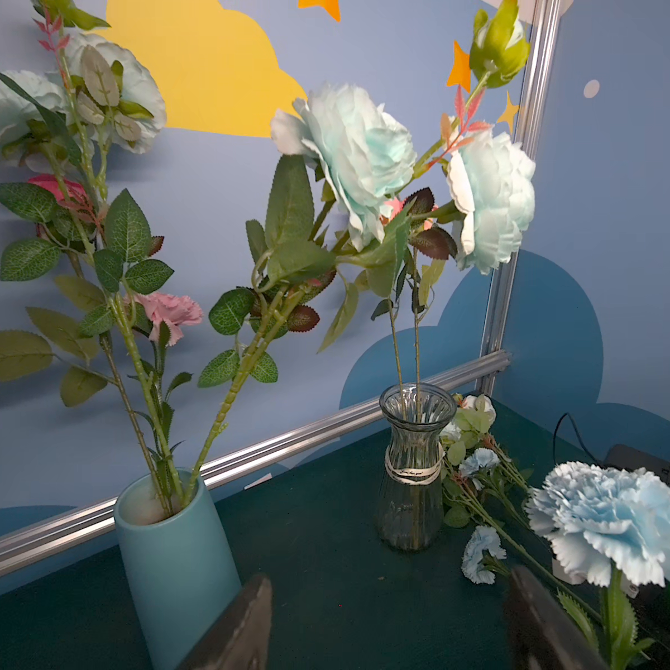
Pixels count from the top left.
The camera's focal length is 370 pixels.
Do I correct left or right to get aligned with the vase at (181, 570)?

I'd say left.

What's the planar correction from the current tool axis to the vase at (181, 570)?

You'd move 169 mm to the left and 194 mm down.

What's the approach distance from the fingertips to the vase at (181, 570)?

Approximately 137 mm.

